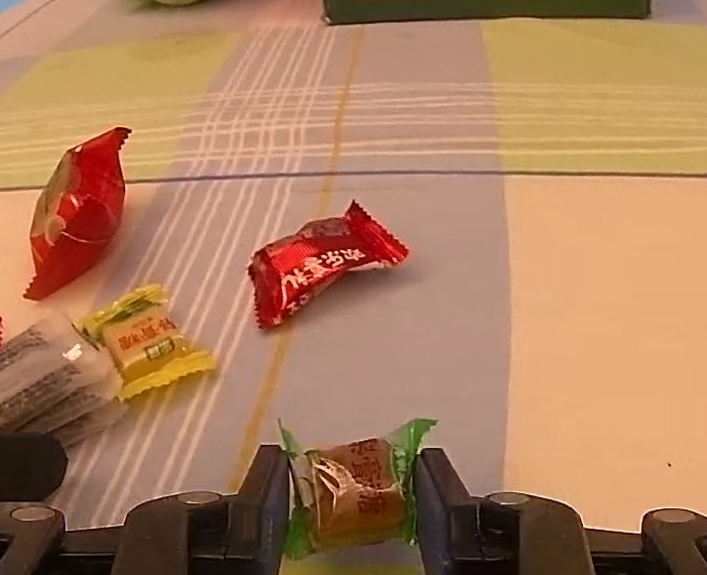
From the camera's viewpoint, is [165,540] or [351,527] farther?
[351,527]

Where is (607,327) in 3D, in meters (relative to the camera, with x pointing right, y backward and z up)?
(0.080, -0.228, -0.013)

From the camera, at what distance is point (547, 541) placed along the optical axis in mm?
84

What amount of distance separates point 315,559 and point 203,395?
68mm

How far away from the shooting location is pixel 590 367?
0.217m

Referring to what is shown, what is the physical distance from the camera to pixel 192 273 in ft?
0.889

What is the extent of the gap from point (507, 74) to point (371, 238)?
0.163 metres

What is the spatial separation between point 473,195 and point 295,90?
0.427 ft

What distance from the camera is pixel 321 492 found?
0.443 ft

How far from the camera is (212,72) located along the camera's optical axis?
408 millimetres

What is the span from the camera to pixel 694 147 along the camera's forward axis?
0.302 metres

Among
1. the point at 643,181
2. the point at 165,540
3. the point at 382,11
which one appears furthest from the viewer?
the point at 382,11

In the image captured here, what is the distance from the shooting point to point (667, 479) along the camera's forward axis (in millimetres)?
183

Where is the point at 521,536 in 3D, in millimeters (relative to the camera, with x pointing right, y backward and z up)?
(20, -86, -30)

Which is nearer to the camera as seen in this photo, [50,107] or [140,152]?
[140,152]

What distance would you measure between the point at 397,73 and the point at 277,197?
4.70 inches

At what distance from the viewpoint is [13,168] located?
1.163ft

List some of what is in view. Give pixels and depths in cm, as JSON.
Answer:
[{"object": "green-wrapped brown candy", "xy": [358, 486], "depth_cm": 13.6}]
